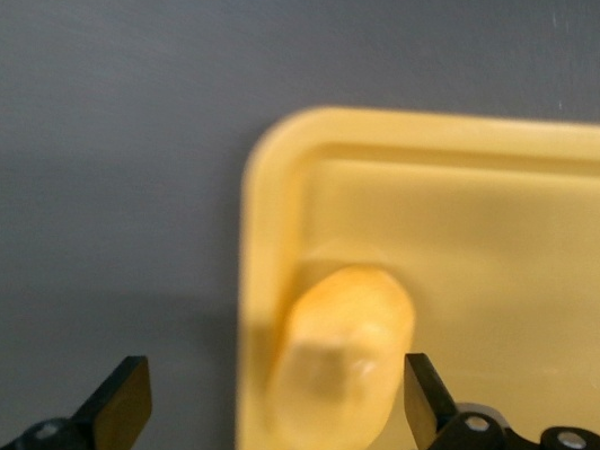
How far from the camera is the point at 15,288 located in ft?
0.779

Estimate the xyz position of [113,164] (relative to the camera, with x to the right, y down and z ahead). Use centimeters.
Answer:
(-9.4, -3.1, 22.0)

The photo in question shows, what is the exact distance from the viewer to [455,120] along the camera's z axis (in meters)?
0.178

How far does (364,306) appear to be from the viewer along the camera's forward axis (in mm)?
183

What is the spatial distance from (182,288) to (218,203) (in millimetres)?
51

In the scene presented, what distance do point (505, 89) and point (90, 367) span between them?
10.40 inches

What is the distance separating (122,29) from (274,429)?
19.6cm

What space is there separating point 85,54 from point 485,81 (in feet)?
0.630

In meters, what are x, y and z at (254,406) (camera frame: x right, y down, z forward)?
(-0.022, 0.089, 0.215)

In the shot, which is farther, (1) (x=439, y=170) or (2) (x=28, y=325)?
(2) (x=28, y=325)

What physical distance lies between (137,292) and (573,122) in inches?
9.36

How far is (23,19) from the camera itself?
20.5 centimetres

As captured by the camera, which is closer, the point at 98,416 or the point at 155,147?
the point at 98,416

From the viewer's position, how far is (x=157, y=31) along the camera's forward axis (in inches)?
8.05

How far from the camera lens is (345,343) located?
0.178m

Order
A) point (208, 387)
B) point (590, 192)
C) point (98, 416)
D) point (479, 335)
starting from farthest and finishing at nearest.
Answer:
point (208, 387)
point (479, 335)
point (590, 192)
point (98, 416)

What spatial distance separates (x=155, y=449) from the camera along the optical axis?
26.0 centimetres

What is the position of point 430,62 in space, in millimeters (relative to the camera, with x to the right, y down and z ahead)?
(62, -77, 204)

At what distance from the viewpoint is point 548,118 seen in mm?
207

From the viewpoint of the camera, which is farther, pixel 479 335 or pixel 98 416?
pixel 479 335

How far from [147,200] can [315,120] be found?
0.325ft

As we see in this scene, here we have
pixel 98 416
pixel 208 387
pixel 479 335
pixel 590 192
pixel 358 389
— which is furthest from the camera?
pixel 208 387

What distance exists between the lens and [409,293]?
220 millimetres
